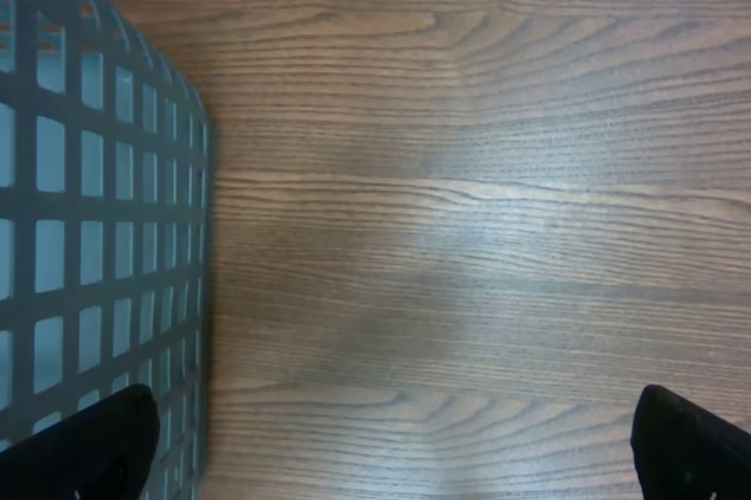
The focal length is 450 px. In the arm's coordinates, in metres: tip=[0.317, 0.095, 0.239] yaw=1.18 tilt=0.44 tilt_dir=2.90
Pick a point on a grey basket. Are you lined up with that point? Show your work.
Grey basket: at (77, 145)
Going straight down, the gripper lands at: (409, 289)
Offset right in the image ≈ -0.140 m
Offset up in the image ≈ 0.077 m
Image right, in the arm's axes = (cos(yaw), sin(yaw)) = (cos(1.18), sin(1.18)) = (0.381, 0.925)
Image up, in the arm's axes = (-sin(yaw), cos(yaw)) = (-0.925, 0.381)
Move = offset right · image right + offset up · image up = -0.140 · (0.381, 0.925) + 0.077 · (-0.925, 0.381) = (-0.125, -0.100) m
Target = tip + move = (0.317, 0.095) + (-0.125, -0.100) = (0.192, -0.005) m
Distance to move = √((-0.125)² + (-0.100)²) = 0.160 m
Lined up (within 0.02 m)? 0.160 ≥ 0.02, so no
